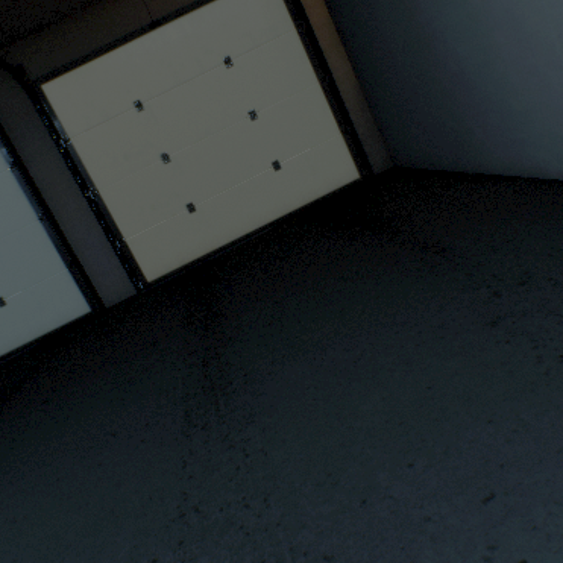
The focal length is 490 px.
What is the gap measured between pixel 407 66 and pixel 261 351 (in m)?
2.41

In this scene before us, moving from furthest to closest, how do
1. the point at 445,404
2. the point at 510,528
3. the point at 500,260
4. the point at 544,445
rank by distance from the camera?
1. the point at 500,260
2. the point at 445,404
3. the point at 544,445
4. the point at 510,528

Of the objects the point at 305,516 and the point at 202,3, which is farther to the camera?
the point at 202,3

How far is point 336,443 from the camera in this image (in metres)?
1.55

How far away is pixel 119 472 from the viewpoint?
193 centimetres

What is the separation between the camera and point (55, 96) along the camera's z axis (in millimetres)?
3998

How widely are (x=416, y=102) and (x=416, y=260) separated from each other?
1.69 m

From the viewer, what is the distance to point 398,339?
1.93 metres

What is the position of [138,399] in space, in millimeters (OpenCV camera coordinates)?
(-716, 576, 2443)

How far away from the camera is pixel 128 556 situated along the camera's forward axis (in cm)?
150

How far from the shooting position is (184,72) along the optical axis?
4133mm

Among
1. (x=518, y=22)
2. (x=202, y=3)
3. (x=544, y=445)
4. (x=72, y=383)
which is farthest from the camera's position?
(x=202, y=3)

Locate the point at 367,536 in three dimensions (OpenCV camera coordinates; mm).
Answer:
(195, 585, 1227)

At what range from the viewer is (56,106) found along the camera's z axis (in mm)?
4024

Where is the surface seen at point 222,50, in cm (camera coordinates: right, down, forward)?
(-54, -209, 414)

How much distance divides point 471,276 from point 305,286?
0.99 meters

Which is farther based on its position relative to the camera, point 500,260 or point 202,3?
point 202,3

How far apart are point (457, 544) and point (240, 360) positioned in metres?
1.36

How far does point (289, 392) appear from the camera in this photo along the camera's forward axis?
192cm

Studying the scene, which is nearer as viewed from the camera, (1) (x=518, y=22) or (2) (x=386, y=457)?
(2) (x=386, y=457)

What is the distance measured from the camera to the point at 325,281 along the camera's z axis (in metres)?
2.78

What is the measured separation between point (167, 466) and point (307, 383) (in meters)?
0.59

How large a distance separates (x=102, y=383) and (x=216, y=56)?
295 cm
